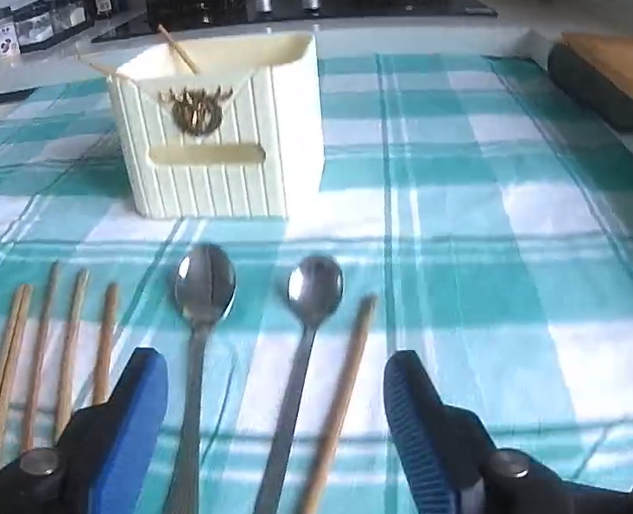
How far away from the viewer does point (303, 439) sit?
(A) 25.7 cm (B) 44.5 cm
A
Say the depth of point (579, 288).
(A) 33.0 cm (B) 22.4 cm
A
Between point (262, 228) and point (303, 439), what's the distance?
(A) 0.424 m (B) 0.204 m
B
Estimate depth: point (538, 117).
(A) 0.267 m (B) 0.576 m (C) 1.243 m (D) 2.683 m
B
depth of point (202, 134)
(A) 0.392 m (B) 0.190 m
A
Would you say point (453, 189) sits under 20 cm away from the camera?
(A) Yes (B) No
B
